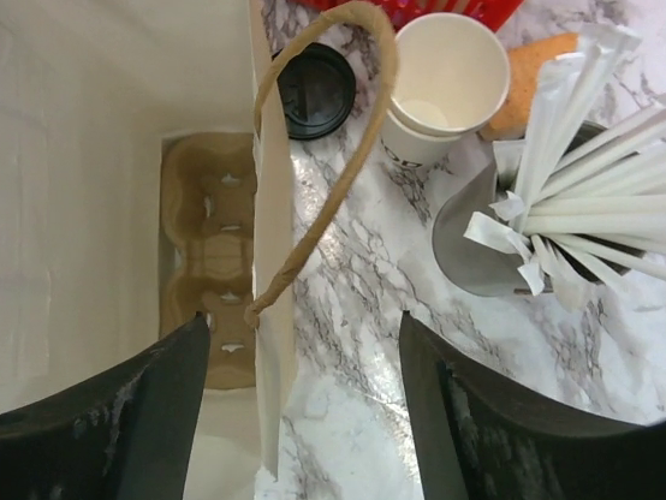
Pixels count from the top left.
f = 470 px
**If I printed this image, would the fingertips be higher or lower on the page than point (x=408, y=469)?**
In the image, the fingertips appear higher than point (x=408, y=469).

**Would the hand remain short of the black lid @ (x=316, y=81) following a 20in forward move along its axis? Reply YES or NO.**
NO.

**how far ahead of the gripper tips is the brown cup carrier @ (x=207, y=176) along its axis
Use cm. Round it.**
Approximately 26cm.

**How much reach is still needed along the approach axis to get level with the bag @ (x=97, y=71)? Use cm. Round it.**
Roughly 19cm ahead of the tips.

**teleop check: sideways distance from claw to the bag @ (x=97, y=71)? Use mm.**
About 124mm left, I think.

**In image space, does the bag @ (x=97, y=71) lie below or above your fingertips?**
In the shot, the bag @ (x=97, y=71) is above the fingertips.

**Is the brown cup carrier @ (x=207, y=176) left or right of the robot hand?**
Hmm, left.

